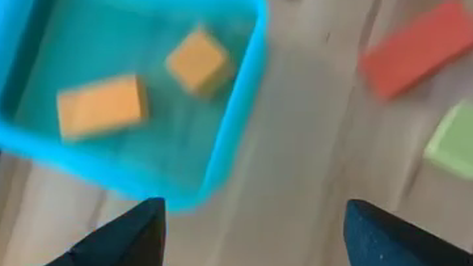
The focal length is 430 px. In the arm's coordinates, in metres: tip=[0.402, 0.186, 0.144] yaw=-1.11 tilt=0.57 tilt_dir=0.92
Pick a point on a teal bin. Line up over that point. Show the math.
Teal bin: at (83, 9)
Going straight down, the gripper lands at: (313, 216)
Error right in the image ≈ -0.161 m
Error up in the image ≈ 0.152 m
Image right, in the arm's axes = (cos(yaw), sin(yaw)) = (cos(-1.11), sin(-1.11)) = (0.445, -0.896)
Image up, in the arm's axes = (-sin(yaw), cos(yaw)) = (0.896, 0.445)
Move = error right · image right + error up · image up = -0.161 · (0.445, -0.896) + 0.152 · (0.896, 0.445) = (0.065, 0.212) m
Target = tip + move = (0.402, 0.186) + (0.065, 0.212) = (0.467, 0.398) m
Distance to move = √(0.065² + 0.212²) = 0.222 m
Lined up before the move (within 0.02 m)? 0.222 ≥ 0.02, so no
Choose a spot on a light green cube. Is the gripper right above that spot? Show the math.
Light green cube: at (471, 143)
Going straight down, the gripper lands at: (313, 216)
Error right in the image ≈ 0.082 m
Error up in the image ≈ 0.036 m
Image right, in the arm's axes = (cos(yaw), sin(yaw)) = (cos(-1.11), sin(-1.11)) = (0.445, -0.896)
Image up, in the arm's axes = (-sin(yaw), cos(yaw)) = (0.896, 0.445)
Move = error right · image right + error up · image up = 0.082 · (0.445, -0.896) + 0.036 · (0.896, 0.445) = (0.069, -0.057) m
Target = tip + move = (0.402, 0.186) + (0.069, -0.057) = (0.471, 0.129) m
Distance to move = √(0.069² + (-0.057)²) = 0.089 m
Lined up (within 0.02 m)? 0.089 ≥ 0.02, so no
